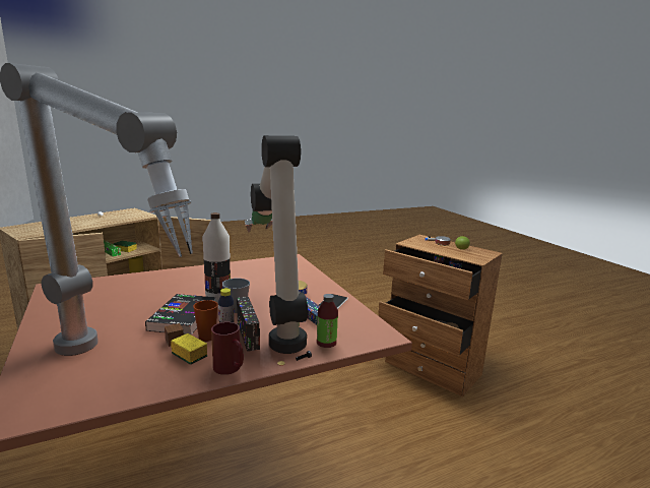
the bottle at pixel x=327, y=322 depth (from camera): 1.21 m
the sponge at pixel x=189, y=349 observed depth: 1.13 m
camera range gap pixel x=449, y=244 over the cup at pixel x=205, y=318: 1.24 m
